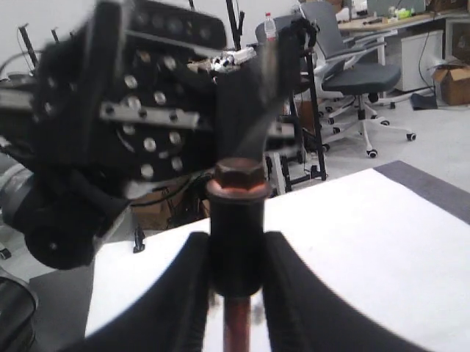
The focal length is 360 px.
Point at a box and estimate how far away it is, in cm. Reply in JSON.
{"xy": [452, 80], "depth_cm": 297.9}
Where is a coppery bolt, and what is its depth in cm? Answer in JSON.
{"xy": [237, 172], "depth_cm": 10.5}
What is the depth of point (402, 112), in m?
3.215
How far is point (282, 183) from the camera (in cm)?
215.8
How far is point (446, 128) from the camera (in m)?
2.707
